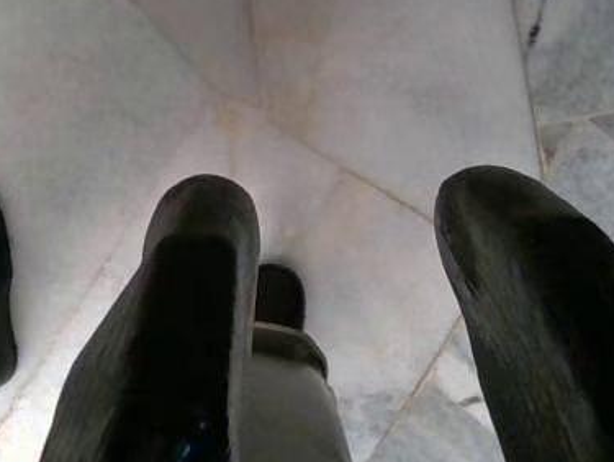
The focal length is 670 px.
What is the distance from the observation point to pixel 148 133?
2.073 ft

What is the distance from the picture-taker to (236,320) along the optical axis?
72 millimetres

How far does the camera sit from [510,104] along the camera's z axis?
65.1 centimetres

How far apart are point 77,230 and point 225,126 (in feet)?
0.577

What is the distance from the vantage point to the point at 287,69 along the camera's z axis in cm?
63.5

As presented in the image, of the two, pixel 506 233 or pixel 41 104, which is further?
pixel 41 104

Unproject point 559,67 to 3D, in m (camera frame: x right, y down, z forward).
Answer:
(0.246, -0.160, 0.653)

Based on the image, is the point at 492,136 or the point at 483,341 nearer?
the point at 483,341

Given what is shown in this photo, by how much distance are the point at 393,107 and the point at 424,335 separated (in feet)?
0.724

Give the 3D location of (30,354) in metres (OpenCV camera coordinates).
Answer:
(-0.271, 0.121, 0.644)

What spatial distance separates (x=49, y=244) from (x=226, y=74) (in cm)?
24.0

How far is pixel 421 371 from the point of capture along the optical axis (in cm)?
66.0

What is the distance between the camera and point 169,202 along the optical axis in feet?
0.318

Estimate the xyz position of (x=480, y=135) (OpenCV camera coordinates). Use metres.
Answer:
(0.168, -0.094, 0.650)

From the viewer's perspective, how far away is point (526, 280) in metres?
0.075

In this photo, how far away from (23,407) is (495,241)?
0.661 m

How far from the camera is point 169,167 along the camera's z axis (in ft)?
2.084

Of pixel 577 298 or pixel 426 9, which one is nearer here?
pixel 577 298

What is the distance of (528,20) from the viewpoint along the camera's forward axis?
64.8cm

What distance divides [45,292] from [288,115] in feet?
0.966

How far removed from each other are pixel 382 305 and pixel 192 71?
0.291m
